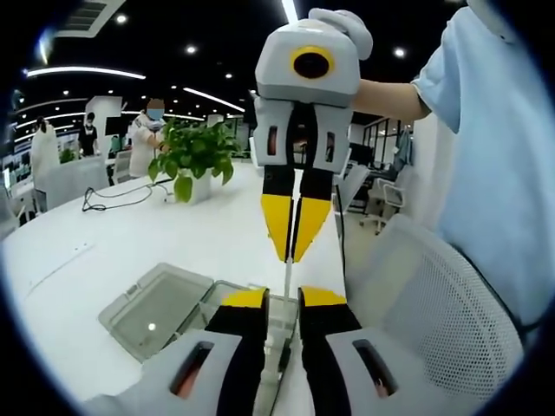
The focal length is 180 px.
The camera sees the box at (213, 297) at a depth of 21 cm.
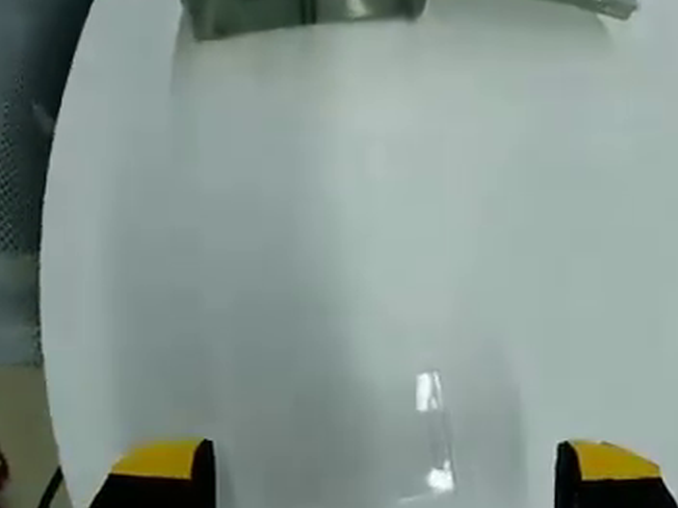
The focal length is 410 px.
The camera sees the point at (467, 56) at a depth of 17 cm.
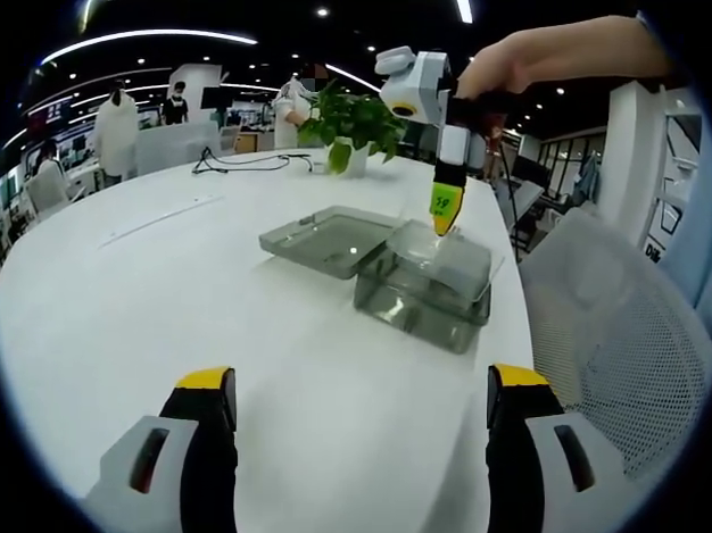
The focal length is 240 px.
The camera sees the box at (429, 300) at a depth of 18 cm.
